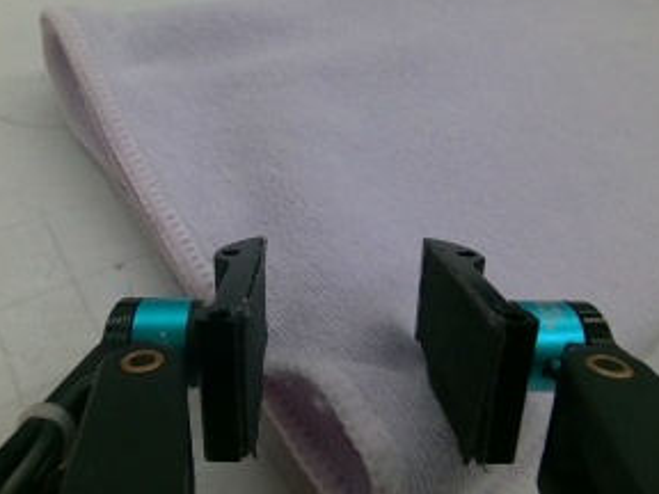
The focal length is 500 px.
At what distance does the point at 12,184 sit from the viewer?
13.3 cm

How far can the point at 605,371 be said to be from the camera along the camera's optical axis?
71mm

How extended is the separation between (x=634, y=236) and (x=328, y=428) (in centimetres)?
15.0

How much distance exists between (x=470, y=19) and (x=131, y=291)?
0.21 meters

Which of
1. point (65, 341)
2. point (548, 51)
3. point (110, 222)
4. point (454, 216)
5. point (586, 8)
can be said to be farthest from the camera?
point (586, 8)

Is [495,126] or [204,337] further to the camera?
[495,126]

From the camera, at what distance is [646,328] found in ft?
0.49

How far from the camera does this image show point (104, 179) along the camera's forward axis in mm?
141

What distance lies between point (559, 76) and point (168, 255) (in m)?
0.21

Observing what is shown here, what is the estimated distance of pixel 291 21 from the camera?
197 millimetres

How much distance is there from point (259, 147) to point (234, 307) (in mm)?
87

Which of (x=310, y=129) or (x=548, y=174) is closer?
(x=310, y=129)

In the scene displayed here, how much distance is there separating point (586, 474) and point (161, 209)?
0.09m

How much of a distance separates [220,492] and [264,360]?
3.1 cm

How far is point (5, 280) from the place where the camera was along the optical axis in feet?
0.38

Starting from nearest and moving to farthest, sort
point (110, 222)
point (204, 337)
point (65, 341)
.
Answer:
point (204, 337) < point (65, 341) < point (110, 222)

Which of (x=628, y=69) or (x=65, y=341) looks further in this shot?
(x=628, y=69)

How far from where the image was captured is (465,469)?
0.285 ft

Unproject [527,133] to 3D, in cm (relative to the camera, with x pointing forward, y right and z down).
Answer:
(20.1, 7.7, -4.4)

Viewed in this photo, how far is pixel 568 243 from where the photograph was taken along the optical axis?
17.0 cm

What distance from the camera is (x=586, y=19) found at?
0.29 meters

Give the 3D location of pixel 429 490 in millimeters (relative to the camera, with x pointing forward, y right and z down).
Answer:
(82, 16, 40)

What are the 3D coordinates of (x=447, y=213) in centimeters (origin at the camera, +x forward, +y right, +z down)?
(15.9, 3.6, -1.0)
